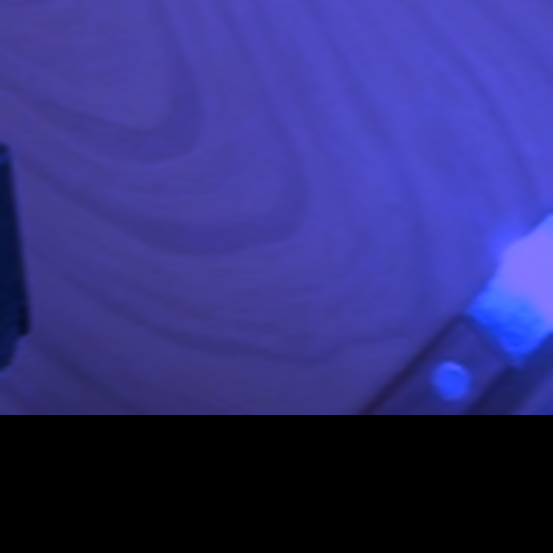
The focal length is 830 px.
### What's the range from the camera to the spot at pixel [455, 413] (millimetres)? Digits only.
136

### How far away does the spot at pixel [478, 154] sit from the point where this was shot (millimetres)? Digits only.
154

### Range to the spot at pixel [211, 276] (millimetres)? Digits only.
157

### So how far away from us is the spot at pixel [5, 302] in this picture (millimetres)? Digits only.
92

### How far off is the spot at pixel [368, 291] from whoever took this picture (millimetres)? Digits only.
152

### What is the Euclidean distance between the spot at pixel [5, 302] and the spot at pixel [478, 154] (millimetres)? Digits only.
94

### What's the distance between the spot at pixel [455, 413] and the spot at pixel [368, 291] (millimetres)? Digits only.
27

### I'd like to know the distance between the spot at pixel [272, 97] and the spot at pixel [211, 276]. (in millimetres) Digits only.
36

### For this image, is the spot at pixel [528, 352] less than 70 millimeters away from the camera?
No.

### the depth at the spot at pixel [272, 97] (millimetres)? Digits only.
163

